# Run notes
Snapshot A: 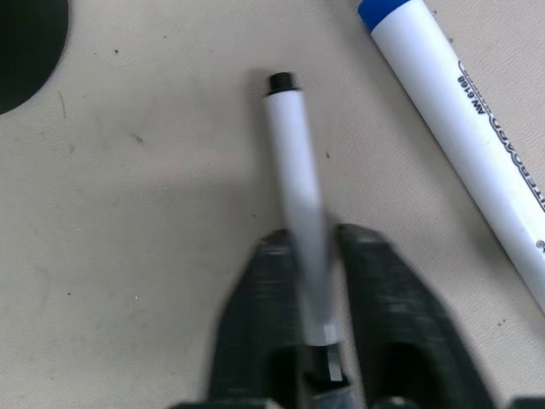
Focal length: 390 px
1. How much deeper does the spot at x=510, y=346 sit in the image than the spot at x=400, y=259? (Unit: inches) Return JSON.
{"result_in": 1.0}
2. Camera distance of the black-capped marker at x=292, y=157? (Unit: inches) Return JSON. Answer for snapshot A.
{"result_in": 4.0}
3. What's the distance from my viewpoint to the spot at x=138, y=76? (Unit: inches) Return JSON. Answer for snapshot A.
{"result_in": 4.4}
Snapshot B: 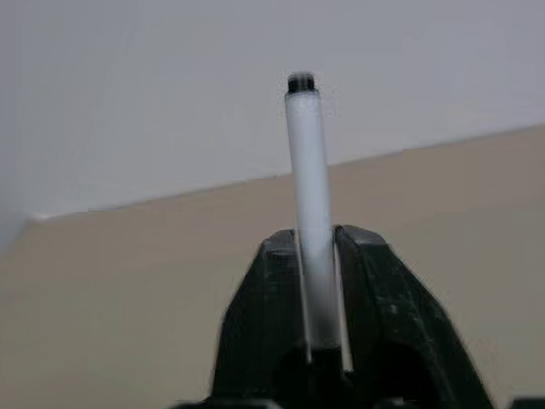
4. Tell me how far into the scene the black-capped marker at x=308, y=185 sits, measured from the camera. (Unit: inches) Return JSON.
{"result_in": 3.7}
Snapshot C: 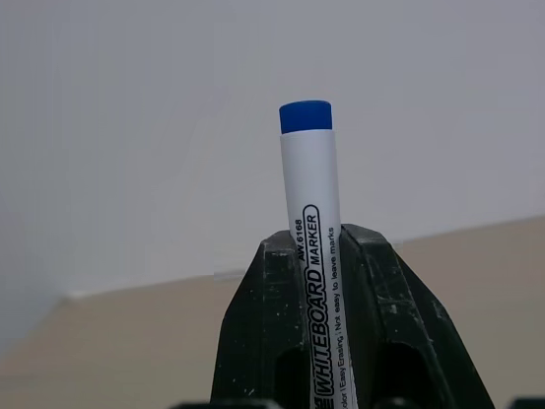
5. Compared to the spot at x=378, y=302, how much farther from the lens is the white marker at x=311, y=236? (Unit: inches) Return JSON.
{"result_in": 1.1}
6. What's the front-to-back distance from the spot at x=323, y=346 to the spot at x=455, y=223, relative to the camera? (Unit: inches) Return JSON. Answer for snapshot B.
{"result_in": 11.3}
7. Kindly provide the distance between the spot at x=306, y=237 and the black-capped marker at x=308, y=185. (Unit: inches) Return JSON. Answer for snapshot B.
{"result_in": 0.5}
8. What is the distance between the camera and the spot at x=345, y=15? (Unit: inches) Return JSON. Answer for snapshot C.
{"result_in": 20.3}
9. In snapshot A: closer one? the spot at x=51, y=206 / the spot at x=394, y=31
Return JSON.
{"result": "spot at x=394, y=31"}
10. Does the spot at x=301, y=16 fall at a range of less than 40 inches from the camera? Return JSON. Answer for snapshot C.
{"result": true}
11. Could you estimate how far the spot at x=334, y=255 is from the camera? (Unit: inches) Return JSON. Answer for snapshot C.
{"result_in": 3.6}
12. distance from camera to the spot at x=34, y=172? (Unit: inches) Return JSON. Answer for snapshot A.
{"result_in": 4.7}
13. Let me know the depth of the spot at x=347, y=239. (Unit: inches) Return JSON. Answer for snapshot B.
{"result_in": 3.4}
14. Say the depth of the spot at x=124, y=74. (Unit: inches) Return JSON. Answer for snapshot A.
{"result_in": 4.5}
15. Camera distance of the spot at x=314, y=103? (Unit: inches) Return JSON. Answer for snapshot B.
{"result_in": 3.6}
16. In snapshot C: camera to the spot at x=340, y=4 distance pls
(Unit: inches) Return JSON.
{"result_in": 20.2}
